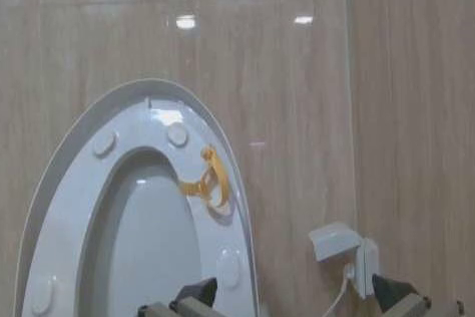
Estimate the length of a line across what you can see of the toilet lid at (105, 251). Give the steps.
Real size ≈ 37.0 cm
Edges: (21, 253), (251, 248)
Size in the image = √((251 − 21)² + (253 − 248)²) = 230 px
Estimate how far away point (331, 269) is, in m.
0.890
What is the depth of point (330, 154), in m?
0.895
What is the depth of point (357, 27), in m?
0.812
